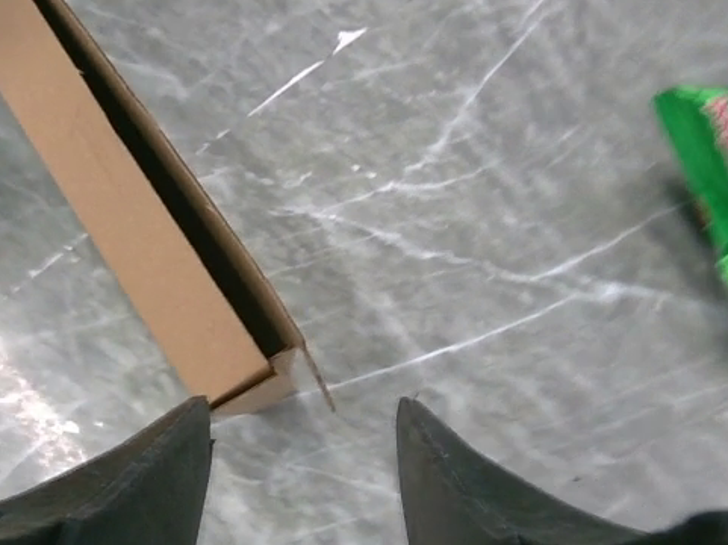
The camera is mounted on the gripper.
Going by the picture, should the box at (196, 285) be shifted left or right to make it more off-centre?
left
If you pull the box at (196, 285) toward the centre of the photo, on which side of it are you, left or right?
right
